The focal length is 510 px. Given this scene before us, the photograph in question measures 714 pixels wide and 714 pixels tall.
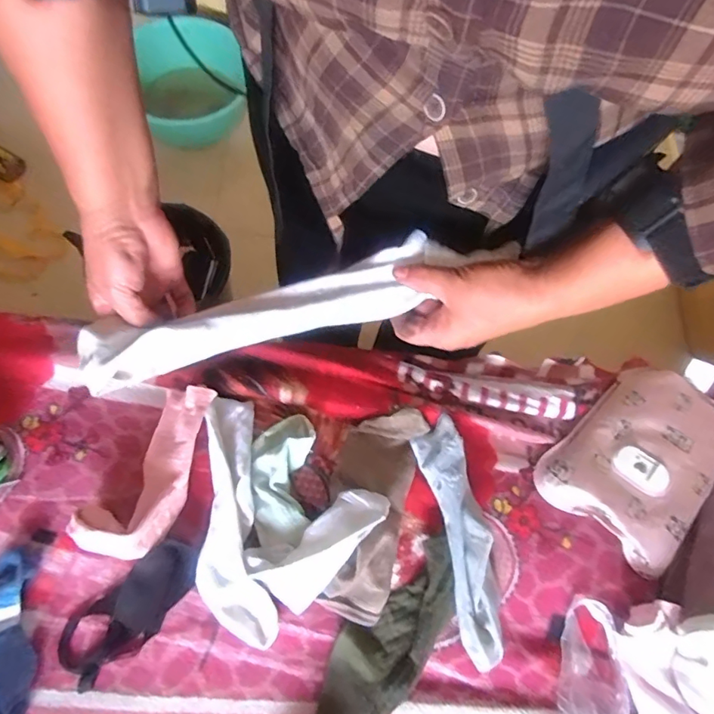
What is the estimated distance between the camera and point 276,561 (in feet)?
1.61

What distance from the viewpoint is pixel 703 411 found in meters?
0.62

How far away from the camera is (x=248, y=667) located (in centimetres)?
48.4

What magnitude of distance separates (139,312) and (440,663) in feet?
1.45

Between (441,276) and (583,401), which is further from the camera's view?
(583,401)

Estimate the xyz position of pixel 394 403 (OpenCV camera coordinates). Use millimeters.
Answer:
(45, 55, 601)

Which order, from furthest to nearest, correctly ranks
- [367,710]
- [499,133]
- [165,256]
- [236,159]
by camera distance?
[236,159]
[367,710]
[165,256]
[499,133]

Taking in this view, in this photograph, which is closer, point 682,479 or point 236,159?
point 682,479

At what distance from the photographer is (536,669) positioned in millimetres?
519

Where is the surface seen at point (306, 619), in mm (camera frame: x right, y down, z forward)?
(-51, 263, 504)

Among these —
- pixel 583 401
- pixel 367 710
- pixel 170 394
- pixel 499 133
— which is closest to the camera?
pixel 499 133

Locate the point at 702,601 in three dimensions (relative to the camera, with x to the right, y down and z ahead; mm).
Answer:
(349, 247, 516)

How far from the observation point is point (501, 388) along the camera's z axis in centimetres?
62.7

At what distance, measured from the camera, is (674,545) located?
54.2cm

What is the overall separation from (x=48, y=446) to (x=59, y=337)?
14.0cm

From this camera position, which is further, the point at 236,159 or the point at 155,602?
the point at 236,159

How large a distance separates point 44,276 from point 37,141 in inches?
13.57

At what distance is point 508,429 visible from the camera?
0.60 metres

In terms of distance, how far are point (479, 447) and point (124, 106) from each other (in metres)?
0.48

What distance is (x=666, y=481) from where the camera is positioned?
56.5 cm

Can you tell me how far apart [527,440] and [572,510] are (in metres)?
0.09

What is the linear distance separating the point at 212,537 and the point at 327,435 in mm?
163

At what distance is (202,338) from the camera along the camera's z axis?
38.5 cm
